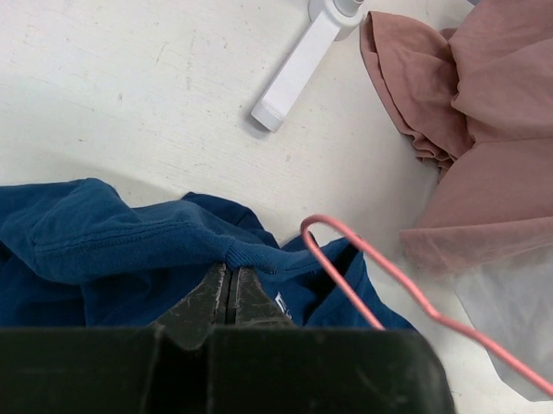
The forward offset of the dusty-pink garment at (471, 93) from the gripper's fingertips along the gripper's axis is twenty-six centimetres.
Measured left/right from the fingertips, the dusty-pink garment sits twenty-three centimetres right.
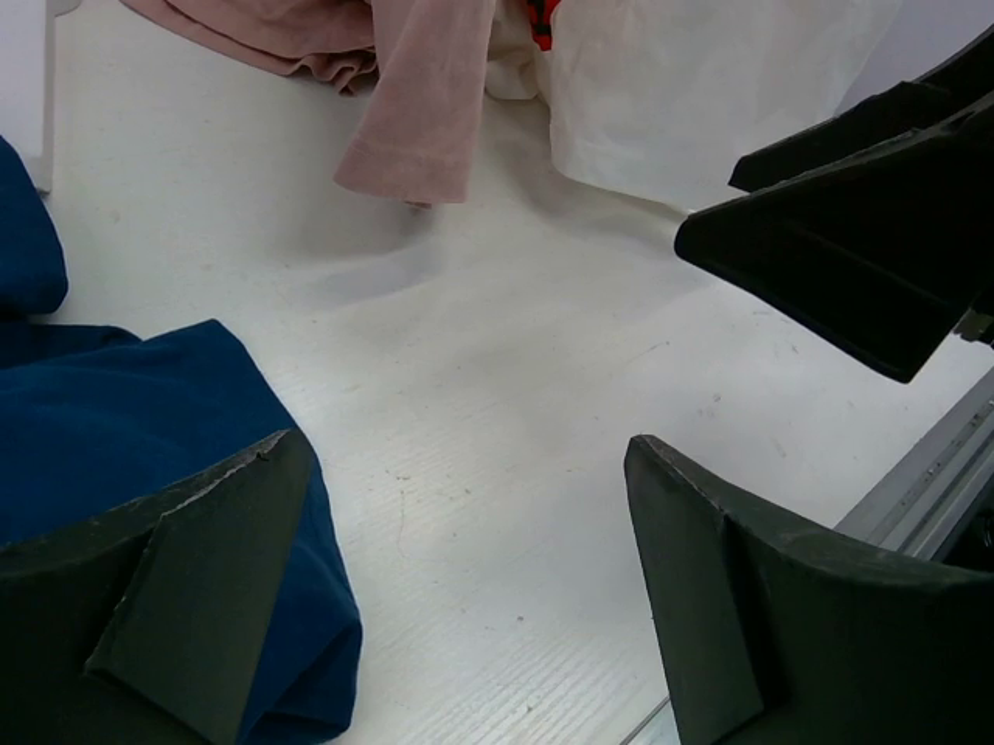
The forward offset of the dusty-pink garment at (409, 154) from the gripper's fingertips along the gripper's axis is eighteen centimetres.
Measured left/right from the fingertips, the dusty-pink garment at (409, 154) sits three centimetres left.
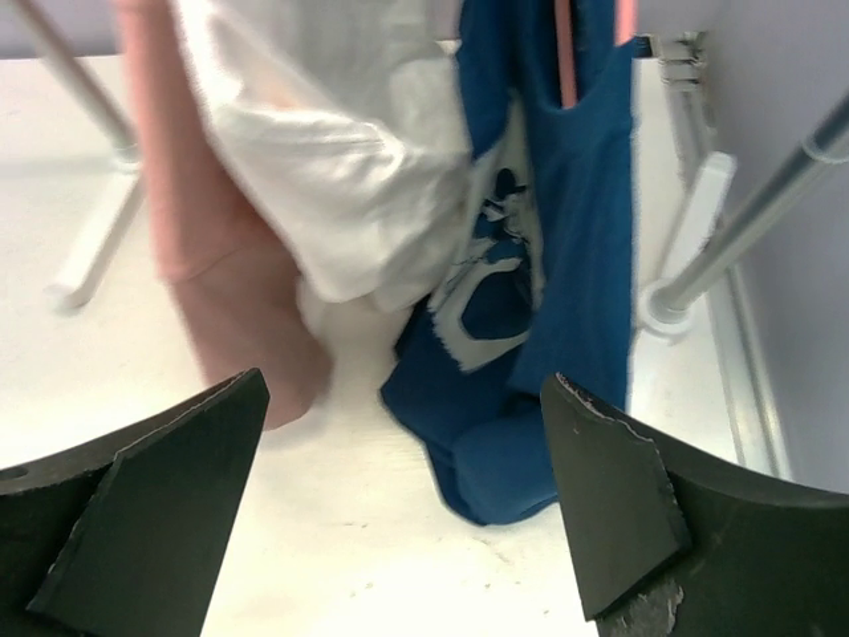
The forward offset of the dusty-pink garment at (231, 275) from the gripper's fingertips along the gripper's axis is thirteen centimetres.
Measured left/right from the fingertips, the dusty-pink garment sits ten centimetres left.
